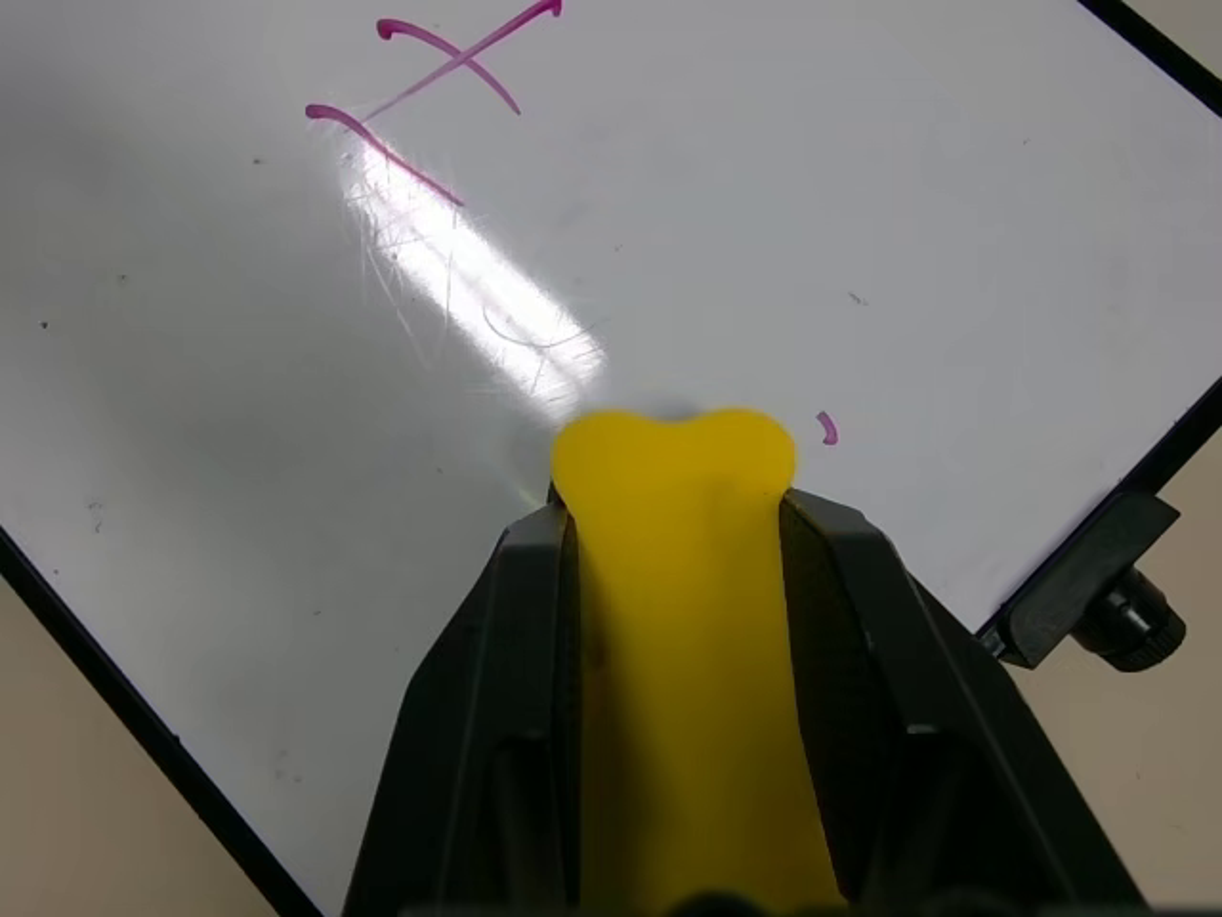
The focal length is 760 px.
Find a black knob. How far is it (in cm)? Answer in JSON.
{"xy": [1131, 625], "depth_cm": 11.4}
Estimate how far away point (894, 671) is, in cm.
6.5
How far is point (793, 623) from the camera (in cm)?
9.0
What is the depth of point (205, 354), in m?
0.115
